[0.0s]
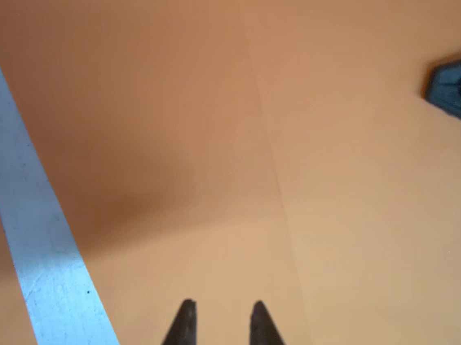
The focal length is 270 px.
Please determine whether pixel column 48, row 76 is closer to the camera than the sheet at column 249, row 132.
yes
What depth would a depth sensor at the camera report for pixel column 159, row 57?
11.8 cm
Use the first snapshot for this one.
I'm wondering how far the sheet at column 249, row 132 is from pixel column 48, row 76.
9.1 cm
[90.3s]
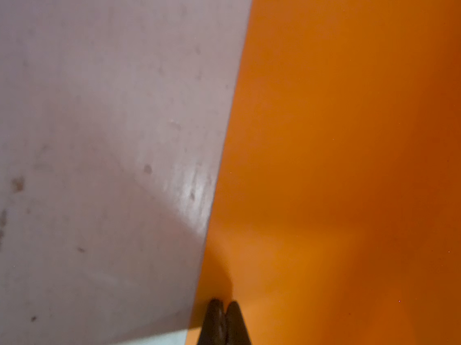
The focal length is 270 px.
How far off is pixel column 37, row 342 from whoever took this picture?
7.3 cm
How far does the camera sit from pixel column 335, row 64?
7.2 cm
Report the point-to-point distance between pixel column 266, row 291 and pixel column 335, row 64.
7.4 cm
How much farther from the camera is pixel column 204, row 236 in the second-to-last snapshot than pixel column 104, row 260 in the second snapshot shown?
7.4 cm
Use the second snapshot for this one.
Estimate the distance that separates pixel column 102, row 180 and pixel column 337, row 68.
6.4 cm
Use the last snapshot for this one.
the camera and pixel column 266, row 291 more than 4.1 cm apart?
yes
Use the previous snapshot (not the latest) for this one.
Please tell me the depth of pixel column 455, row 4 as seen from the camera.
15.4 cm
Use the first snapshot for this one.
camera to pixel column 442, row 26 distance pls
15.5 cm
